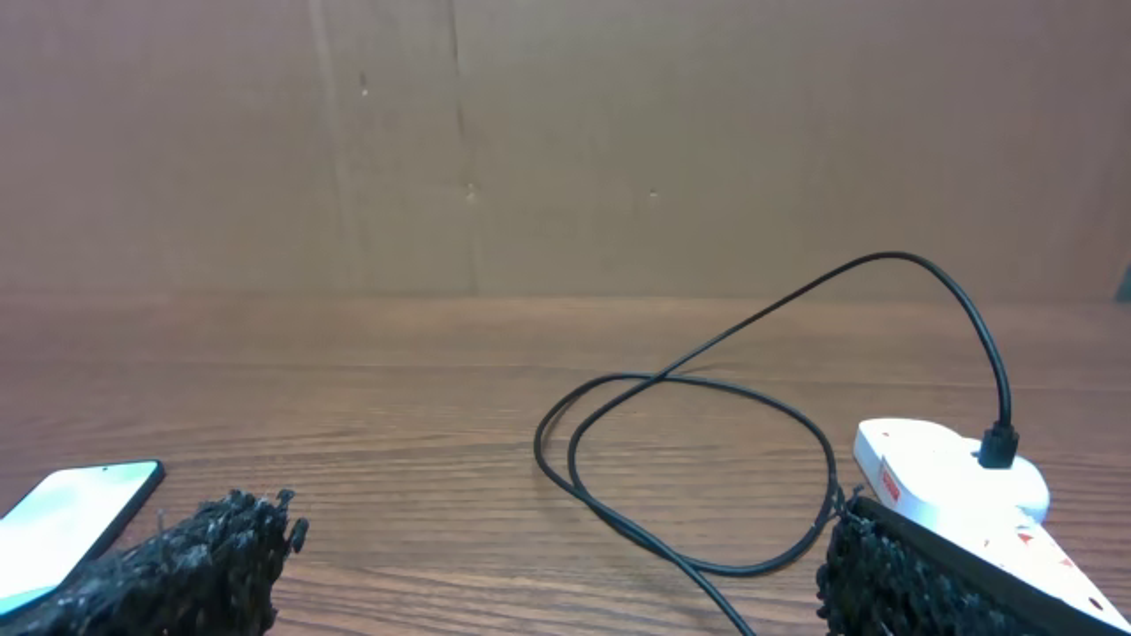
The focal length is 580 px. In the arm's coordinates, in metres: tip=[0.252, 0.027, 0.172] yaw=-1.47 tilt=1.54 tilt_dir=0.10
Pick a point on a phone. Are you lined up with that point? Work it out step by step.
Phone: at (68, 518)
Where the gripper would land, going straight down: below the picture
Gap right in the picture ≈ -0.296 m
Gap up in the picture ≈ 0.175 m
Picture right, in the arm's axes = (cos(yaw), sin(yaw)) = (cos(-1.47), sin(-1.47)) = (0.101, -0.995)
Picture up, in the arm's axes = (-sin(yaw), cos(yaw)) = (0.995, 0.101)
Move = gap right × picture right + gap up × picture up = -0.296 × (0.101, -0.995) + 0.175 × (0.995, 0.101) = (0.144, 0.312) m
Target = tip + move = (0.252, 0.027) + (0.144, 0.312) = (0.396, 0.339) m
Length of the move = √(0.144² + 0.312²) = 0.344 m
Lined up (within 0.02 m)? 0.344 ≥ 0.02, so no
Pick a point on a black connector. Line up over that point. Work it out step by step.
Black connector: at (999, 440)
Where the gripper would land, going straight down: below the picture
Gap right in the picture ≈ 0.226 m
Gap up in the picture ≈ 0.170 m
Picture right, in the arm's axes = (cos(yaw), sin(yaw)) = (cos(-1.47), sin(-1.47)) = (0.101, -0.995)
Picture up, in the arm's axes = (-sin(yaw), cos(yaw)) = (0.995, 0.101)
Move = gap right × picture right + gap up × picture up = 0.226 × (0.101, -0.995) + 0.170 × (0.995, 0.101) = (0.192, -0.208) m
Target = tip + move = (0.252, 0.027) + (0.192, -0.208) = (0.444, -0.181) m
Length of the move = √(0.192² + (-0.208)²) = 0.283 m
Lined up to begin with (within 0.02 m)? 0.283 ≥ 0.02, so no
